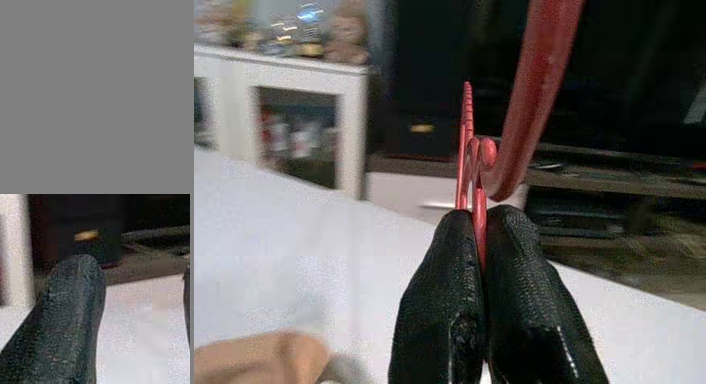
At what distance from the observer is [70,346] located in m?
0.066

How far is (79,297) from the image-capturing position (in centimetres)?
7.8

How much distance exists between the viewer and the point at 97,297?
8.6 centimetres

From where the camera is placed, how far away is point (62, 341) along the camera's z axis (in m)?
0.067
